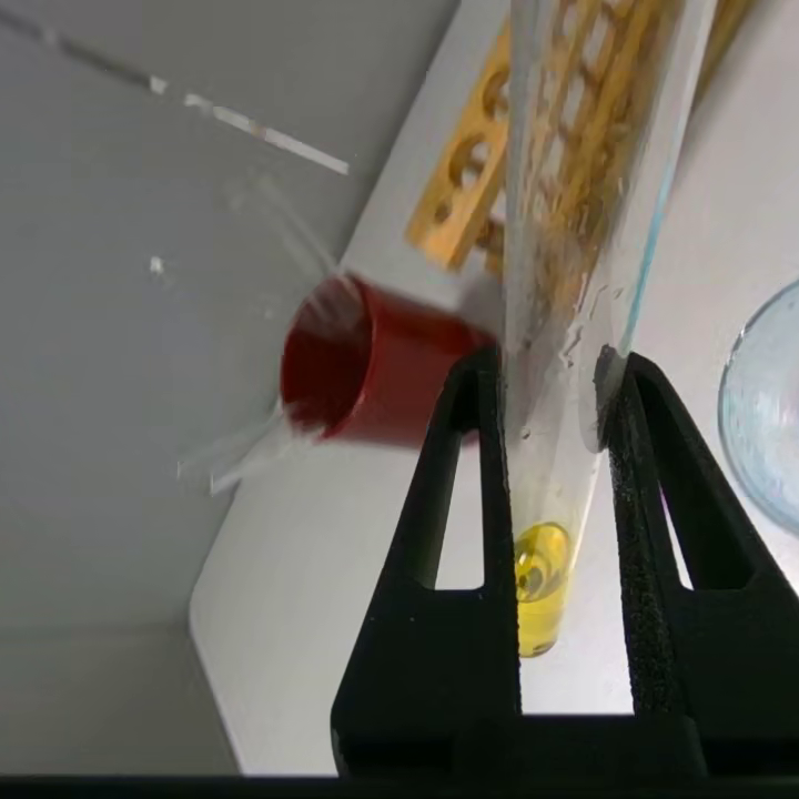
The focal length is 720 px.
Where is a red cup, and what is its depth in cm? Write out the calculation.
Position in the image: (376, 345)
Opposite edges: (351, 440), (406, 297)
Size in pixels = sqrt((406 - 351)^2 + (440 - 297)^2) = 153 px
Actual size ≈ 7.1 cm
Depth = focal length * actual size / size in pixels = 720 * 7.1 / 153 = 33.4 cm
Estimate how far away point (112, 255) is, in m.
0.436
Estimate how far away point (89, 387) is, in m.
0.471
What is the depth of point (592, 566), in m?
0.324
